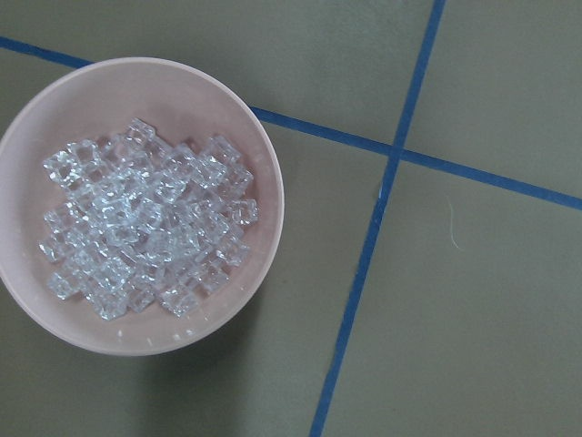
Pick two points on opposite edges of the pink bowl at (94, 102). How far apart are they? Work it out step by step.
True size ≈ 19.9 cm
Edges: (141, 58), (141, 354)
Apparent size = 354 − 58 = 296 px
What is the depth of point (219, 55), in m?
0.384
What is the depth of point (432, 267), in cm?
37.5
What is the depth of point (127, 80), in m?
0.305
